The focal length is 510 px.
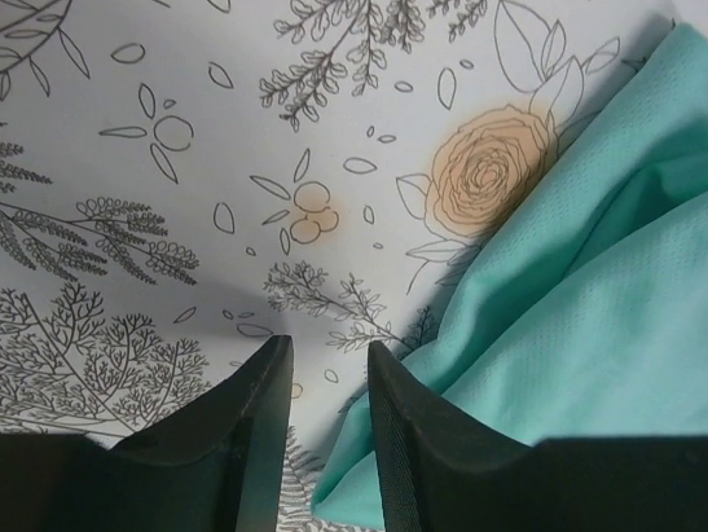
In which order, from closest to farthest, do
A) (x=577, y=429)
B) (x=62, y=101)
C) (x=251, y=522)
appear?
1. (x=251, y=522)
2. (x=62, y=101)
3. (x=577, y=429)

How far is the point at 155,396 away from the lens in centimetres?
15.2

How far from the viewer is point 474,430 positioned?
81mm

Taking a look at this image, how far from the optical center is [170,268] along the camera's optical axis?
129 millimetres

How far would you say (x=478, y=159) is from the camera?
0.140m

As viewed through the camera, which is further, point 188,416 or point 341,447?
point 341,447

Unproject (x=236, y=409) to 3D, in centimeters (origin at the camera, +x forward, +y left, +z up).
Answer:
(8.8, 2.1, -2.5)

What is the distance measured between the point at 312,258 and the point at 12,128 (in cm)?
7.5

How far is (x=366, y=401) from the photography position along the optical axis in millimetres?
177

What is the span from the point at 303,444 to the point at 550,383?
9.1 cm

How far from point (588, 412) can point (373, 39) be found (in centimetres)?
13.6

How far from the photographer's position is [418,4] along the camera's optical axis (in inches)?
4.41

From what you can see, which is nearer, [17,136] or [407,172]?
[17,136]

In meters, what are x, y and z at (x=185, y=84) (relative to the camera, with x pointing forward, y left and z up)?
(0.106, 0.035, 0.038)

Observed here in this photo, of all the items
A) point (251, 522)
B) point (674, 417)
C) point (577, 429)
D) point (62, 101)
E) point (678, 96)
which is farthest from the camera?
point (674, 417)

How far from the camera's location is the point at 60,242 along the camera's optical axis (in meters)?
0.115

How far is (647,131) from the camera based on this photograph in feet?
0.441

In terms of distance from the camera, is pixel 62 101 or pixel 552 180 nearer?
pixel 62 101

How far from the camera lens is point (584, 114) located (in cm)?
14.3

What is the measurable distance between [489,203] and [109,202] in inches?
4.01

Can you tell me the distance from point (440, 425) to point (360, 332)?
81mm

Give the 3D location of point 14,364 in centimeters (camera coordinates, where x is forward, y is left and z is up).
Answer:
(13.0, 9.1, -2.6)
